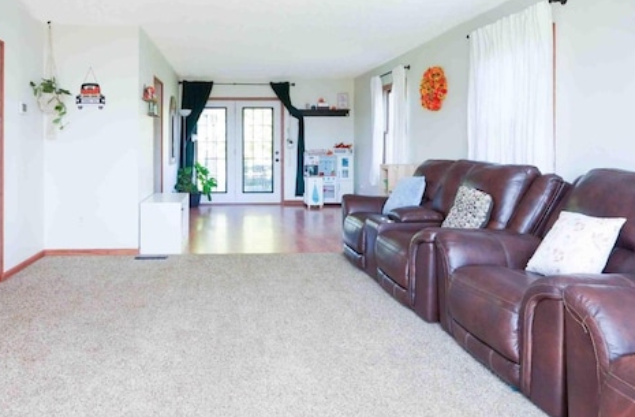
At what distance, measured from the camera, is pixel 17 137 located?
4793mm

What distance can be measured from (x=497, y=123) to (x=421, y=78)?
2.05 metres

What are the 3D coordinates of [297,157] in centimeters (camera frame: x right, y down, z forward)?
(-40, -98, 1097)

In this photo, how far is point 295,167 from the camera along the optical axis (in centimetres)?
1102

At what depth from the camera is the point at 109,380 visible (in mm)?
2583

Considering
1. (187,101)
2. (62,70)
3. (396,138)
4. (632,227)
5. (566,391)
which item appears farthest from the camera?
(187,101)

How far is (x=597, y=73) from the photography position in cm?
378

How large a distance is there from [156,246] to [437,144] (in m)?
3.24

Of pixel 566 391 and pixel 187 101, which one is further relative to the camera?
pixel 187 101

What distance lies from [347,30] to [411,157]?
1.86 metres

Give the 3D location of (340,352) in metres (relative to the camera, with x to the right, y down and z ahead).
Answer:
(0.12, 0.77, 3.04)

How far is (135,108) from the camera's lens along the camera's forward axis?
5635mm

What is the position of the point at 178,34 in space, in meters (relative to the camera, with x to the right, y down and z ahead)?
(-1.53, -1.90, 6.11)

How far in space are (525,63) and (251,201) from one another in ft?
24.2

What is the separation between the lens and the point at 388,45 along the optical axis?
6934 millimetres

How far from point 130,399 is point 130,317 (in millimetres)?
1279

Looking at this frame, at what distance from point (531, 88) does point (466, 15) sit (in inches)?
52.9

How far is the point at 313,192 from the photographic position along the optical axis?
1033 cm

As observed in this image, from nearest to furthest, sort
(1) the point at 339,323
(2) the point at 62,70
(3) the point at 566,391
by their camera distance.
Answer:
1. (3) the point at 566,391
2. (1) the point at 339,323
3. (2) the point at 62,70

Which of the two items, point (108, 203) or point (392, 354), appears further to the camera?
point (108, 203)

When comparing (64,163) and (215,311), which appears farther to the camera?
(64,163)

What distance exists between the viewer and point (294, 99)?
10.8 meters

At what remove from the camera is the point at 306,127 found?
10.9 metres
